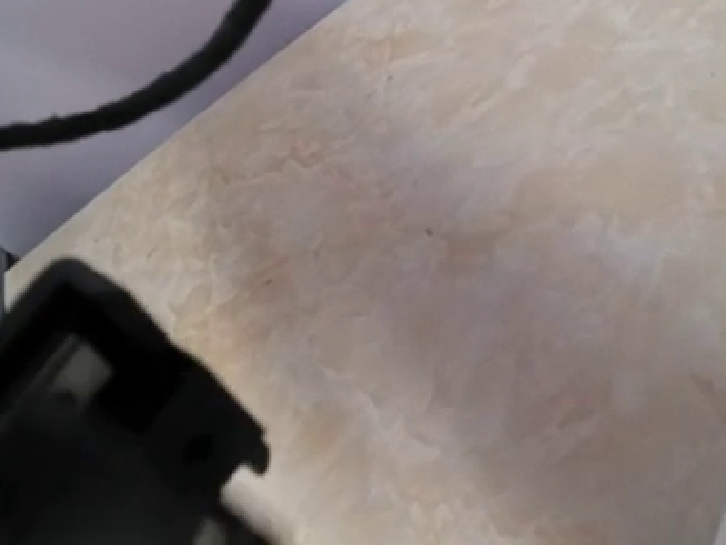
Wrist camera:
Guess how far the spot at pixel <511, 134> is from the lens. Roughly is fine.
18 inches
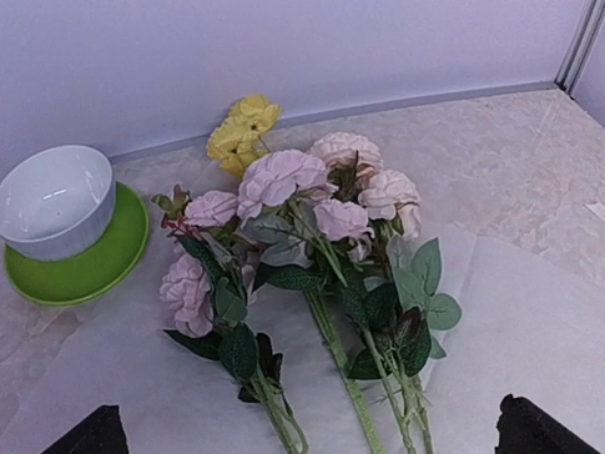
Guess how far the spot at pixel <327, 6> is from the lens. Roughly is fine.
18 inches
